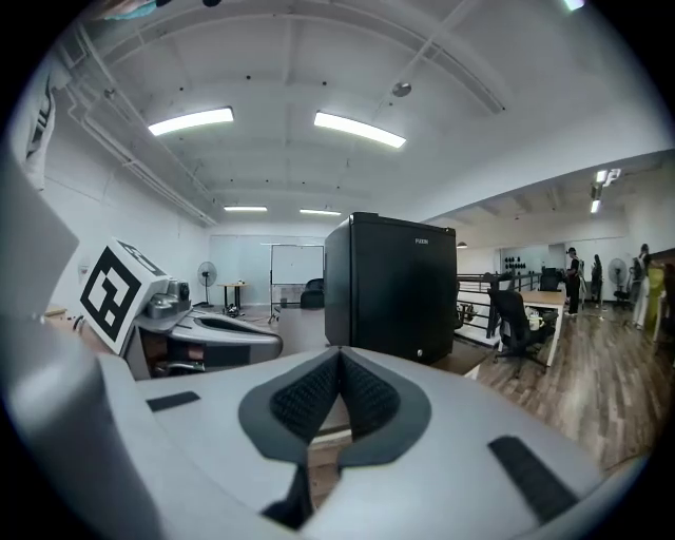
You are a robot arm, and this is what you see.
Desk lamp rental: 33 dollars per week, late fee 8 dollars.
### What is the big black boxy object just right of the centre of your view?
It is a small black fridge.

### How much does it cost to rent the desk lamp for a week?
33 dollars

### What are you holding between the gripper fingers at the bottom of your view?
Nothing, the gripper is empty.

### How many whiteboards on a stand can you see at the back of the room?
There is one whiteboard on a stand.

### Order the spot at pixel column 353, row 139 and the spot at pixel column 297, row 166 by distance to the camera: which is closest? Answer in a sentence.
Looking at the spot at pixel column 353, row 139 and the spot at pixel column 297, row 166, what sits nearer the lens is the spot at pixel column 353, row 139.

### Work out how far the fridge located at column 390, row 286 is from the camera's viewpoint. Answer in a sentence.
The fridge located at column 390, row 286 sits 0.43 m from the camera.

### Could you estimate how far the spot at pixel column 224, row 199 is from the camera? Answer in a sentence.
The spot at pixel column 224, row 199 has a depth from the camera of 5.12 m.

